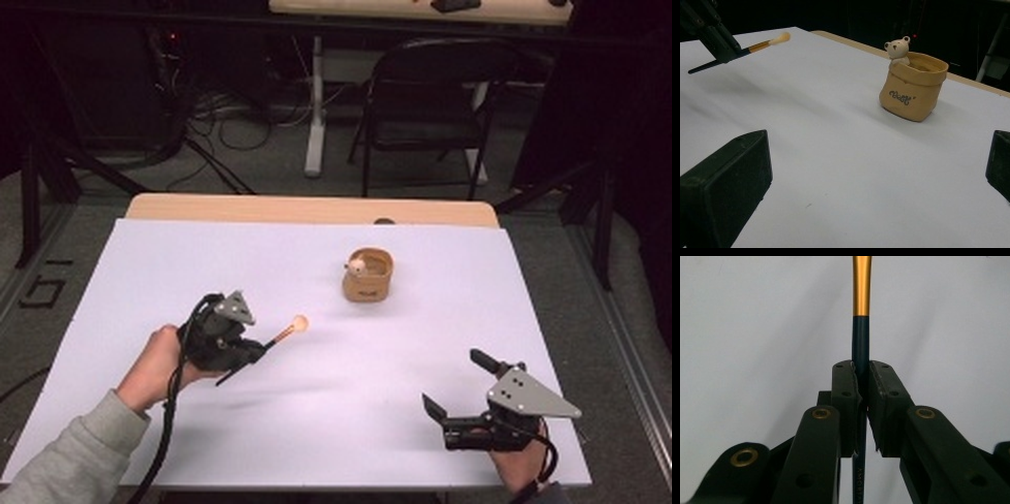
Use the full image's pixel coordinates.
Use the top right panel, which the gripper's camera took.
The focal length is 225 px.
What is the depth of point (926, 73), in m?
0.28
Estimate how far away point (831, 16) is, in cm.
150.4
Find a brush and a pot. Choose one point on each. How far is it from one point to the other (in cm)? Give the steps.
Brush: at (751, 48), depth ≈ 26.7 cm
Pot: at (912, 86), depth ≈ 29.1 cm
Difference across the image ≈ 20.2 cm
Depth difference = 29.1 − 26.7 = 2.4 cm
Distance = √(difference across the image² + depth difference²) = √(20.2² + 2.4²) = 20.3 cm
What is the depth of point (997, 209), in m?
0.21
